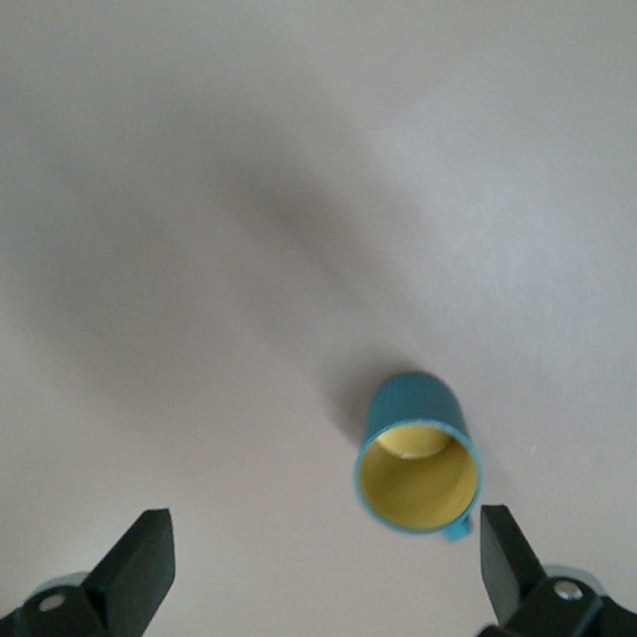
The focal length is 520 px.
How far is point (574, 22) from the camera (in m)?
0.333
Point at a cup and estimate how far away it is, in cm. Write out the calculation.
Position in the image: (419, 474)
Opposite edges: (404, 530), (441, 381)
Span in the image = √((441 - 404)² + (530 - 381)²) = 154 px
True span ≈ 10.9 cm
Depth = focal length · true span / span in the image = 520 · 10.9 / 154 = 36.8 cm
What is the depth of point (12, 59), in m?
0.369
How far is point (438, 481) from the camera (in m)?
0.366
